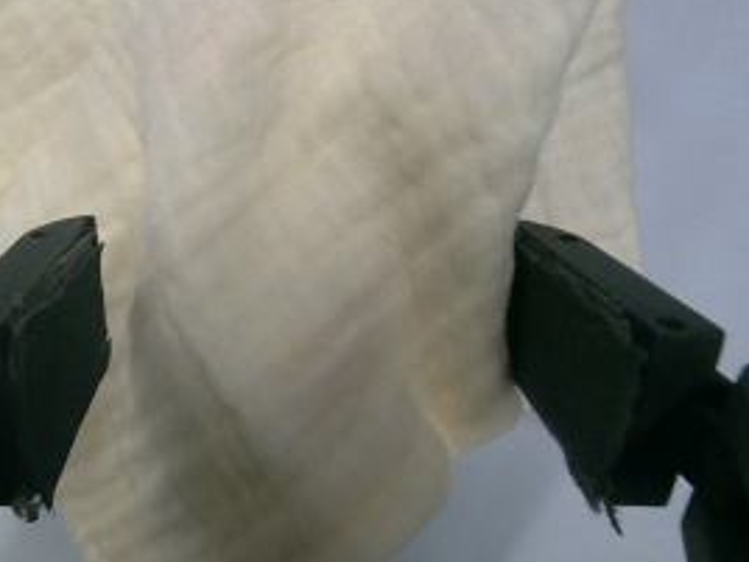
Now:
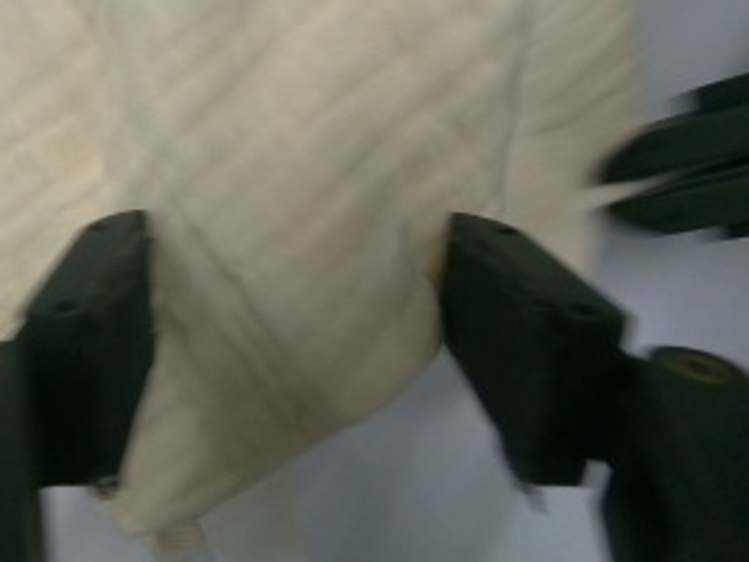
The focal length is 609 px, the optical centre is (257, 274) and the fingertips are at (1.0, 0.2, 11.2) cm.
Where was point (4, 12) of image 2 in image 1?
[70, 120]
